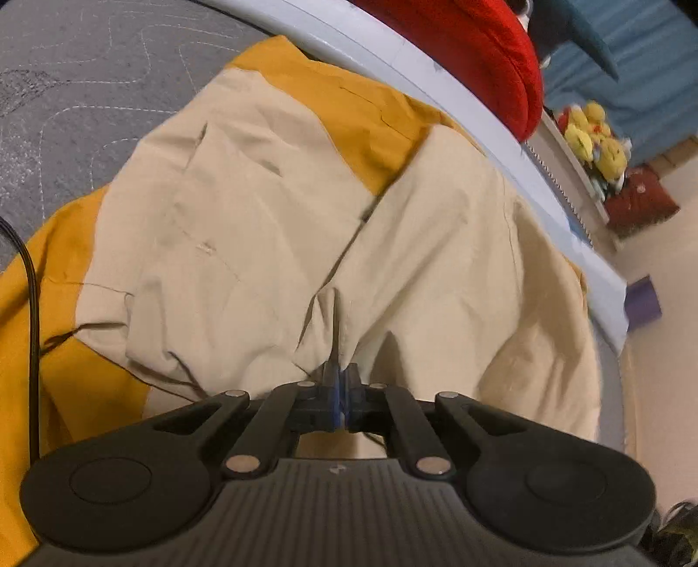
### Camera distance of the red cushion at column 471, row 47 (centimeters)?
35.5

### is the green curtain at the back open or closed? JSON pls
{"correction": "the curtain at the back is blue, not green"}

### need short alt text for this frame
A black gripper over a crumpled two-tone piece of fabric on a grey surface.

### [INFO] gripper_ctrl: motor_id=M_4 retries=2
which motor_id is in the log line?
The motor_id in the log line is M_4.

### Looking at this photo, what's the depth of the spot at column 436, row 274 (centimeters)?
17.7

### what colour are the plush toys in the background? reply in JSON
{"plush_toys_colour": "yellow"}

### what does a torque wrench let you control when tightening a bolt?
The tightening torque

